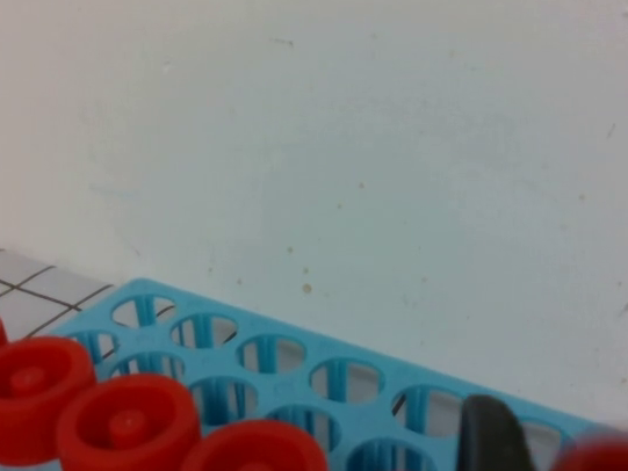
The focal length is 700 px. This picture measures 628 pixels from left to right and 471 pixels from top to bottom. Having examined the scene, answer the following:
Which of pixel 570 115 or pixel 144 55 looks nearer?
pixel 570 115

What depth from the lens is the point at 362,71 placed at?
0.922 ft

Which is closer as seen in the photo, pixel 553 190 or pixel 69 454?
pixel 69 454

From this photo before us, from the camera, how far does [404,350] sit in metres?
0.321

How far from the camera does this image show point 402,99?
27.7 cm

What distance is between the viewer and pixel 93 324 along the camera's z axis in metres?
0.280

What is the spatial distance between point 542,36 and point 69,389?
0.189 meters

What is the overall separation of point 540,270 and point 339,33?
12.2cm

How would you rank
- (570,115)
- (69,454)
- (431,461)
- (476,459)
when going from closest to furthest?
(476,459), (69,454), (431,461), (570,115)

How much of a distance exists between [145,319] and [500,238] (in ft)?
0.506

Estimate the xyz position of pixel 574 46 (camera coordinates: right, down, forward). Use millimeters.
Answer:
(87, -63, 240)

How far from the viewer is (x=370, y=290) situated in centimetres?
31.8

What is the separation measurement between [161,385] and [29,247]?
0.286 meters

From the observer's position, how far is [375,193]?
0.979 ft

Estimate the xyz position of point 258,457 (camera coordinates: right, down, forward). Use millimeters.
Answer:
(-14, 55, 171)

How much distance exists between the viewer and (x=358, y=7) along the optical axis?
10.71 inches

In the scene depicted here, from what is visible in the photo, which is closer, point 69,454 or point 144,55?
point 69,454

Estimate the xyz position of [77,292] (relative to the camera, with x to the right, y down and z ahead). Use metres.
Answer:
(-0.136, 0.033, 0.404)

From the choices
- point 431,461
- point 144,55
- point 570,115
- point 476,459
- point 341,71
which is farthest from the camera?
point 144,55

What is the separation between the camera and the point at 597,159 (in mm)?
249

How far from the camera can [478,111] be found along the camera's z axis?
26.4 cm

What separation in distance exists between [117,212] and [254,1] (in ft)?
0.488

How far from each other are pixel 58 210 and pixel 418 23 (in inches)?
9.68
